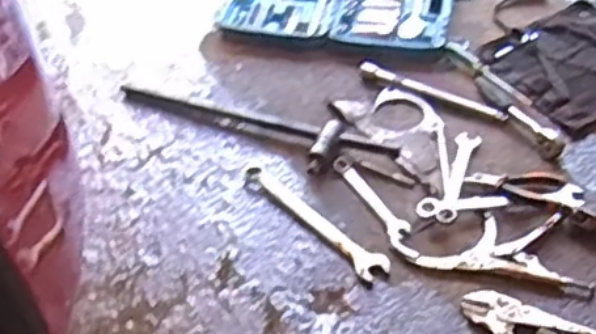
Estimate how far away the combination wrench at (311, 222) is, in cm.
109.3
